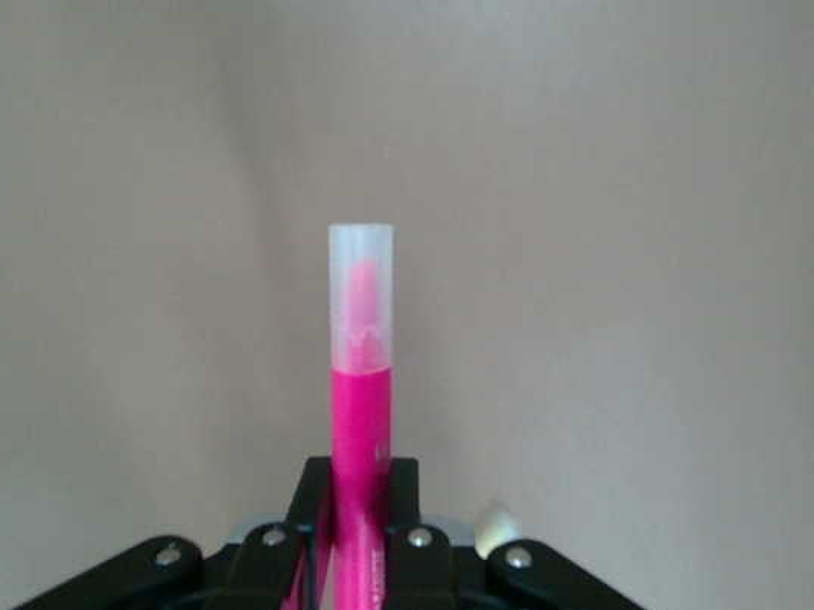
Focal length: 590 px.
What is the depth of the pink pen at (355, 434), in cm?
15.0
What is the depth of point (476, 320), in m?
0.321
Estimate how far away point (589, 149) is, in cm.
29.5
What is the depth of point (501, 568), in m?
0.108
